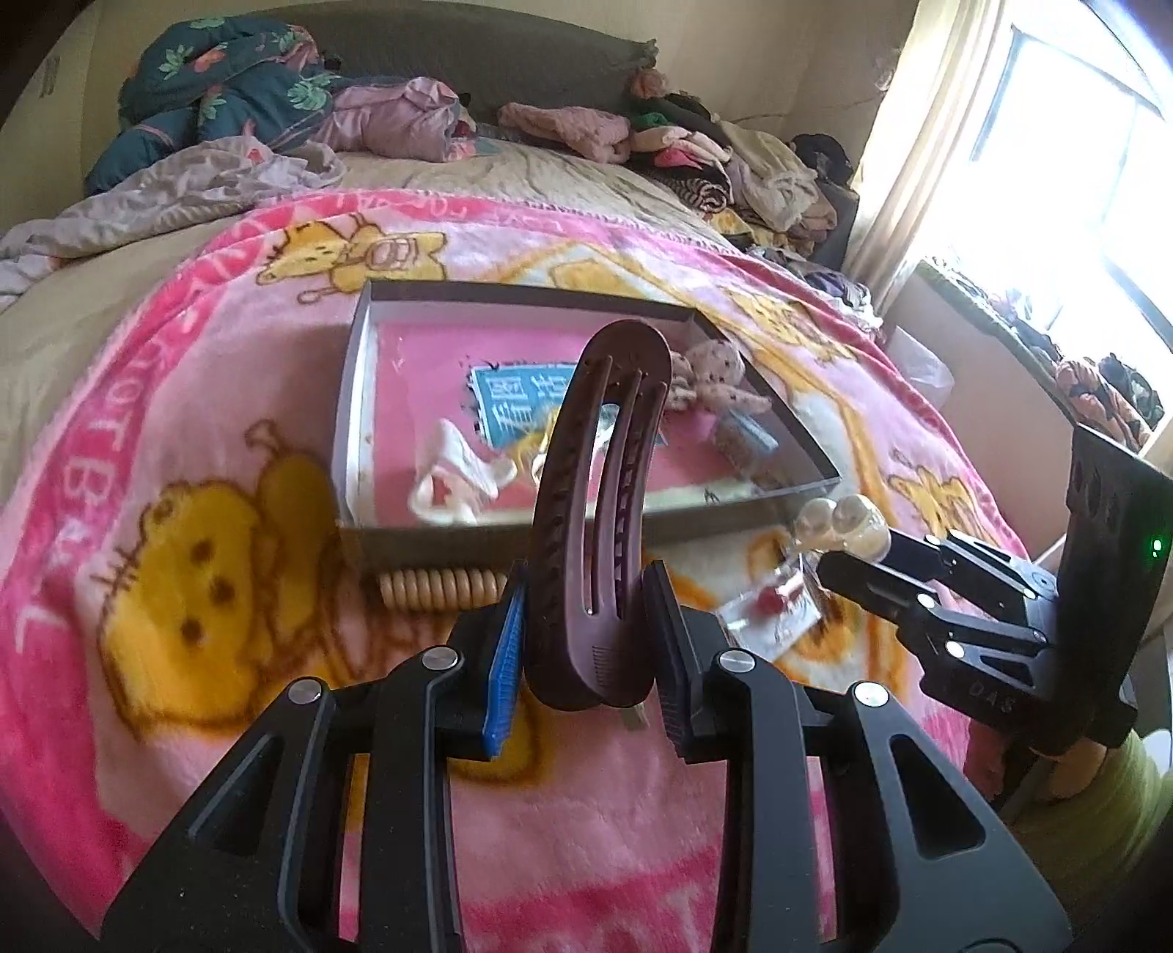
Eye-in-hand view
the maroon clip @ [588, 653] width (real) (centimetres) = 3.0
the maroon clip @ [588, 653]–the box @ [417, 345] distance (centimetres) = 27.6
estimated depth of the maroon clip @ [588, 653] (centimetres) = 9.8
